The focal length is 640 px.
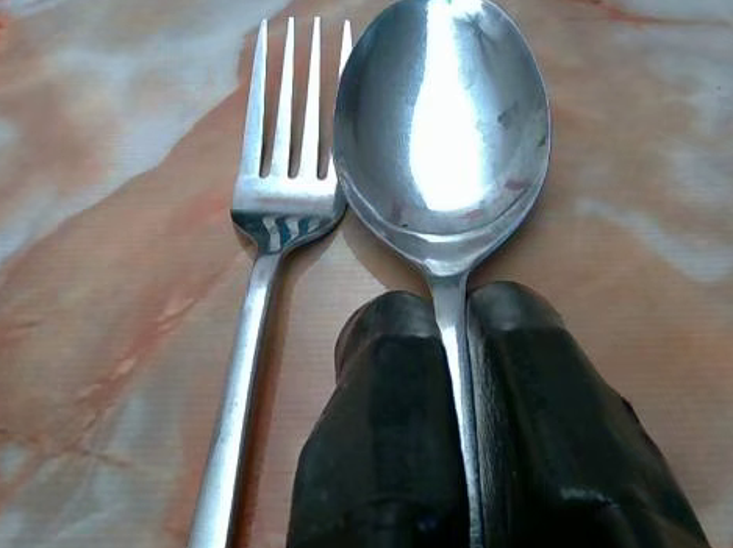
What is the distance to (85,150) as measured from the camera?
14.7 centimetres

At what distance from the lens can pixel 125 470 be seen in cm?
10.0

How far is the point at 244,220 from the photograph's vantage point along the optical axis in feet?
0.42

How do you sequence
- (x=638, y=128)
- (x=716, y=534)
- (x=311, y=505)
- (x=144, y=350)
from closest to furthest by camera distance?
1. (x=311, y=505)
2. (x=716, y=534)
3. (x=144, y=350)
4. (x=638, y=128)

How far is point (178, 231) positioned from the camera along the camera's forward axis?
0.13m

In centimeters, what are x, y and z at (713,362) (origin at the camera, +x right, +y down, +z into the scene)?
(6.0, 1.5, 10.9)

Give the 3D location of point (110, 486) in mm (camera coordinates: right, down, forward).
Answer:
(-41, 34, 99)

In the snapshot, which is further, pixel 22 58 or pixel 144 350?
pixel 22 58

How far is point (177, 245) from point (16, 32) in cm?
9.9

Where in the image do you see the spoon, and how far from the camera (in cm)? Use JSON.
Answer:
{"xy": [444, 124], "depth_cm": 12.3}

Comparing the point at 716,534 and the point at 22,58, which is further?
the point at 22,58

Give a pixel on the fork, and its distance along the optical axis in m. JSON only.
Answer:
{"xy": [268, 247], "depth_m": 0.123}

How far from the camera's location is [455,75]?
0.404ft

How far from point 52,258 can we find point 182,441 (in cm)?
5.1

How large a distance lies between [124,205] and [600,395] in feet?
0.34

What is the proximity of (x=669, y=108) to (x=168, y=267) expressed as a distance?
11.8 centimetres

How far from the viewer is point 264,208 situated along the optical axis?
5.06 inches

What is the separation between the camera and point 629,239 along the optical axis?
0.408ft

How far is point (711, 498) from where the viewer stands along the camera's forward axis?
0.10 metres
